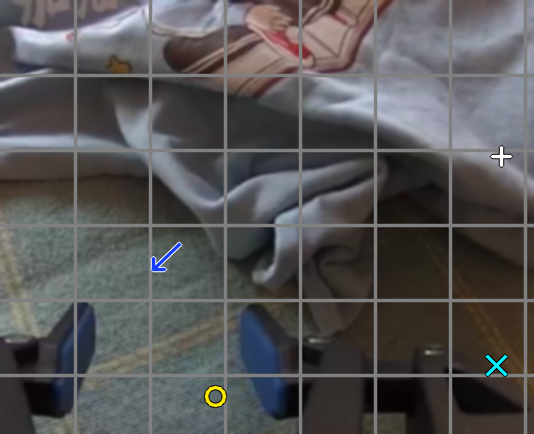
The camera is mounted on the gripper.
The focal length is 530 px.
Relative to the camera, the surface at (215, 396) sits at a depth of 0.17 m.
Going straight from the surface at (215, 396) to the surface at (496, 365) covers 0.11 m.
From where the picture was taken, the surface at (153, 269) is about 0.19 m away.
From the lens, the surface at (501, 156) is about 0.17 m away.
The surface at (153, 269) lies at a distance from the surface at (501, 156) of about 0.13 m.
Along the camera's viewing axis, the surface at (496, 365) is 0.19 m out.
